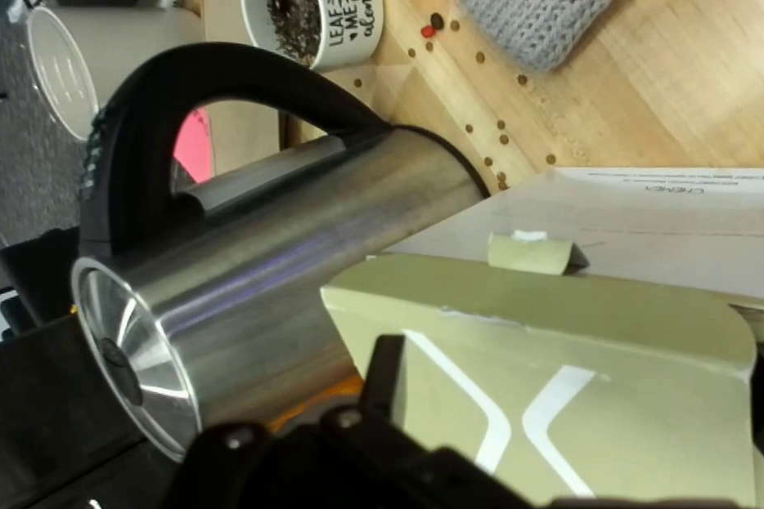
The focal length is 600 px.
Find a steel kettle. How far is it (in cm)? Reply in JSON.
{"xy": [208, 262], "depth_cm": 29.3}
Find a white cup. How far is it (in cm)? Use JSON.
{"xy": [91, 43], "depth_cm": 43.4}
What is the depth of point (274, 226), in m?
0.324
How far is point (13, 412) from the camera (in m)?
1.921
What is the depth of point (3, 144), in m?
3.952
